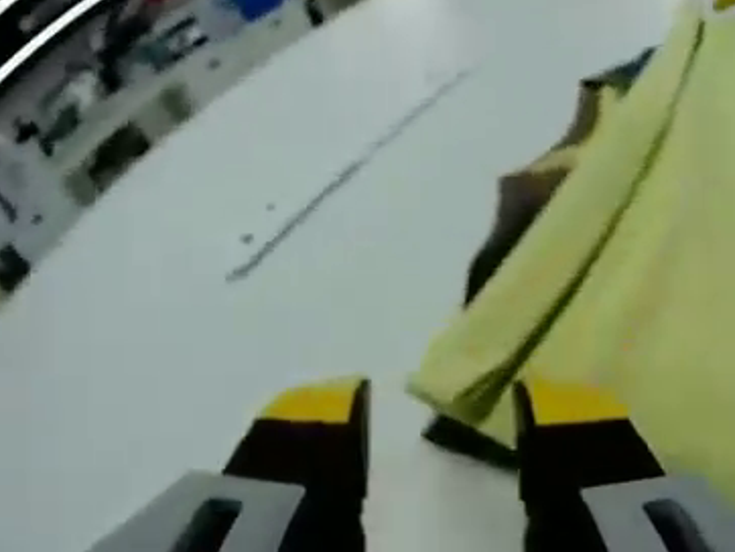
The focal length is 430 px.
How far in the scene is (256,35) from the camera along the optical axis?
6.158ft

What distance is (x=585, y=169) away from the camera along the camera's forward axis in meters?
0.176

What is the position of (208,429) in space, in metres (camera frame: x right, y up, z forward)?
(-0.088, -0.085, 0.215)

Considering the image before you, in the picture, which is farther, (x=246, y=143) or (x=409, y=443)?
(x=246, y=143)

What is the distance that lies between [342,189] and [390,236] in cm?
7.9

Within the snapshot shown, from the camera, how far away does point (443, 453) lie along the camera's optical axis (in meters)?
0.152

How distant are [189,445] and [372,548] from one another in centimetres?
12.3

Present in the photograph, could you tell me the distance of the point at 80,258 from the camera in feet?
1.755

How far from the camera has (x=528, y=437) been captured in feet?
0.278

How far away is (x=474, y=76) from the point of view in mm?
345

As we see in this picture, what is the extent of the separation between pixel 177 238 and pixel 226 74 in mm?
1816

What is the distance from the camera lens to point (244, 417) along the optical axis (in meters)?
0.209

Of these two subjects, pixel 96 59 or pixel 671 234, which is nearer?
pixel 671 234

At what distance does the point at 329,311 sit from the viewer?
0.232m

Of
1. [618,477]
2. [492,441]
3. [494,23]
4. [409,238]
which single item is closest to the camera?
[618,477]

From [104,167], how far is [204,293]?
4.458 metres

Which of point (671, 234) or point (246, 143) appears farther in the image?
point (246, 143)

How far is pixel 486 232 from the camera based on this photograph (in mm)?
215

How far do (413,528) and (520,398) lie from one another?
7.6 cm

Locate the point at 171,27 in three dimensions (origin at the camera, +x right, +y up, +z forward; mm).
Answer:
(-2580, 2885, 4309)

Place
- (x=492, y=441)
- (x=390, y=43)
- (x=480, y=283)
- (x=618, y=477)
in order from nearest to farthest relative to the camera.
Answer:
(x=618, y=477)
(x=492, y=441)
(x=480, y=283)
(x=390, y=43)

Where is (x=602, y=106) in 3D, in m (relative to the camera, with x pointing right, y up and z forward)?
(0.146, 0.103, 0.226)

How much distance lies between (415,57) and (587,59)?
21.5 cm
